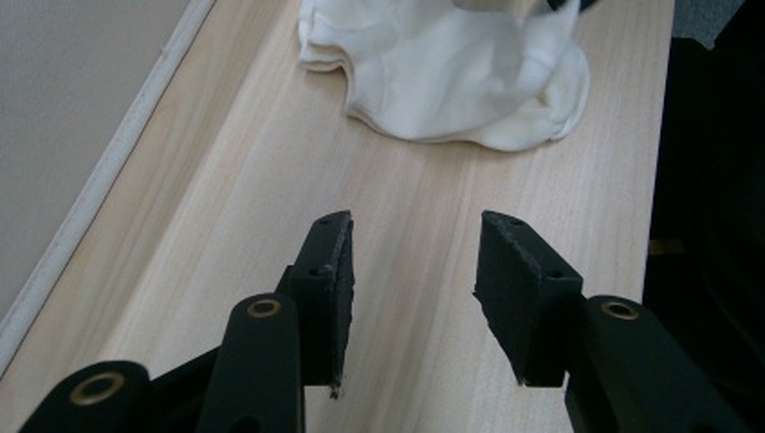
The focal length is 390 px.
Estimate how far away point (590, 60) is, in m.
0.203
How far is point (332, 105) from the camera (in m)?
0.197
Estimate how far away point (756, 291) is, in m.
0.225
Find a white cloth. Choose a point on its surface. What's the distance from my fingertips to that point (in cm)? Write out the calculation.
Where the fingertips would meet: at (417, 239), depth: about 11.2 cm
White cloth: at (460, 74), depth: about 20.0 cm
Forward = object depth - fingertip depth = 20.0 - 11.2 = 8.8 cm
Right of the fingertips: about 3.1 cm
Down from the fingertips: about -7.9 cm
Straight-line distance = sqrt(forward^2 + right^2 + down^2) = sqrt(8.8^2 + 3.1^2 + (-7.9)^2) = 12.2 cm
